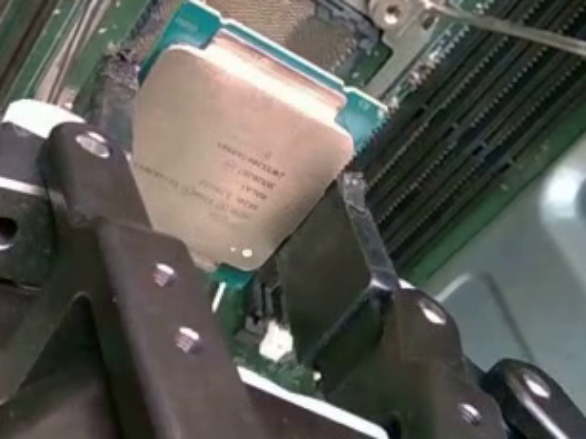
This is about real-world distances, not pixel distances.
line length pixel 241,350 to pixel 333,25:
4 in
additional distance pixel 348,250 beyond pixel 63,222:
2 in
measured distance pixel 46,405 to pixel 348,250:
3 in
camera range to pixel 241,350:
10 in
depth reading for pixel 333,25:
7 in
